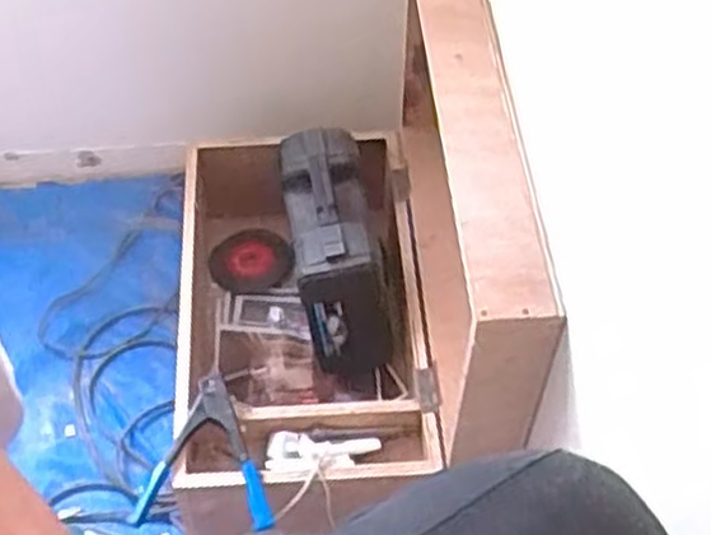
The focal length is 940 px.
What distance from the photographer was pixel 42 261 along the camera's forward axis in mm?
1868

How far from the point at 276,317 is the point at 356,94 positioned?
0.564 metres

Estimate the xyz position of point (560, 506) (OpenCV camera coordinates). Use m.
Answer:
(0.092, 0.107, 0.427)

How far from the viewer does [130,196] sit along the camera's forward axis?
193.7 cm

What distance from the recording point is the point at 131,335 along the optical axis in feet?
5.920

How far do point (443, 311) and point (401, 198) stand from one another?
9.72 inches

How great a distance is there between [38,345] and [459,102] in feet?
3.413

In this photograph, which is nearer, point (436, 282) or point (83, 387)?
point (436, 282)

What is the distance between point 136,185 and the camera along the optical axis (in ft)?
6.409

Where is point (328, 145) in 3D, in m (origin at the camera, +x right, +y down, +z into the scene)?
(-0.043, -0.198, 1.527)

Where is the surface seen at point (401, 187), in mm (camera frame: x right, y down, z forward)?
(80, -139, 1649)

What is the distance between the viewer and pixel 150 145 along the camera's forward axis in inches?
77.87

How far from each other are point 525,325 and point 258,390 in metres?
0.699

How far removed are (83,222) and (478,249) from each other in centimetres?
110.0

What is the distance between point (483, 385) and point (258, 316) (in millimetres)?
658

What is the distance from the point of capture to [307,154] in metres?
1.525

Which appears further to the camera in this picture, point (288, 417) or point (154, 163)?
point (154, 163)

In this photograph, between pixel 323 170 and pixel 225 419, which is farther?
pixel 323 170

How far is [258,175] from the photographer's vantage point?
175.3 cm

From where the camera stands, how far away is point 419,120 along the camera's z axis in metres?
1.627

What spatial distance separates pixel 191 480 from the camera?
1326mm

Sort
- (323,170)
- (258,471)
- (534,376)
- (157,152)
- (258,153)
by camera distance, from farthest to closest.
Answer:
(157,152) > (258,153) > (323,170) > (258,471) > (534,376)

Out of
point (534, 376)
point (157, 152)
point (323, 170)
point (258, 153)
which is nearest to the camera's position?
point (534, 376)
